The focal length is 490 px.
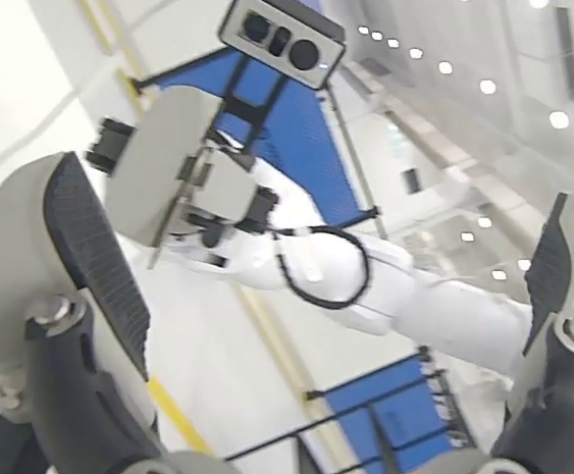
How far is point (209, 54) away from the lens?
290.1cm

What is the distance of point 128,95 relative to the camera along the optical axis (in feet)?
9.522

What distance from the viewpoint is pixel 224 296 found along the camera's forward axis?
3.306 m

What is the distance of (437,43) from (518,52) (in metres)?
2.111

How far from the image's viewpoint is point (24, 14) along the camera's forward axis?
23.14 inches

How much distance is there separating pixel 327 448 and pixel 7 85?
3.909 meters

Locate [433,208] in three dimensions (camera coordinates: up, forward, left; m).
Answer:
(0.570, 9.732, -2.993)

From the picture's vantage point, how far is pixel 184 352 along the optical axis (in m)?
2.383

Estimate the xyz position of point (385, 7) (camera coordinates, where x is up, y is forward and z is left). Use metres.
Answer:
(5.227, 10.473, -2.237)

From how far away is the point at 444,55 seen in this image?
9915mm

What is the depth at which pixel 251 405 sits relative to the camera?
122.50 inches

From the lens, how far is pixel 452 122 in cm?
1031.7

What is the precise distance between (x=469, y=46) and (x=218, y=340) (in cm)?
866.5

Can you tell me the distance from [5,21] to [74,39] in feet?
7.165

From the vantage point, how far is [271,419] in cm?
343.5

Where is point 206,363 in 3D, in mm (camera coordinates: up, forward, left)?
(-637, 2608, 404)

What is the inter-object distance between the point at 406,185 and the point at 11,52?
952.0 cm

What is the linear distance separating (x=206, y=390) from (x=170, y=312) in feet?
1.438
